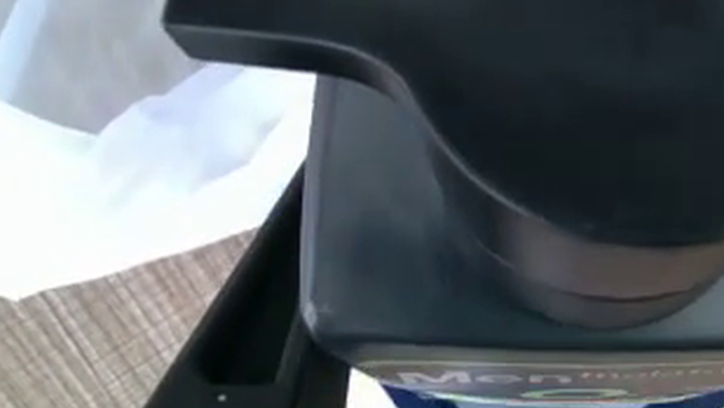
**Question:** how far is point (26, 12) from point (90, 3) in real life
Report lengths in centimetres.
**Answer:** approximately 1.7 cm

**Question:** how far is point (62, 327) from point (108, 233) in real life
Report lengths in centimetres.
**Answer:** approximately 5.8 cm

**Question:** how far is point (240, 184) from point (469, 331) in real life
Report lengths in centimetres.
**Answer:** approximately 13.2 cm

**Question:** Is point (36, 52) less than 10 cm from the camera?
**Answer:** no

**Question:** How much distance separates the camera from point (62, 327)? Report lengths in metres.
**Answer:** approximately 0.240 m

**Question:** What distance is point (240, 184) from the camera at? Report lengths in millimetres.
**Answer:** approximately 200 mm

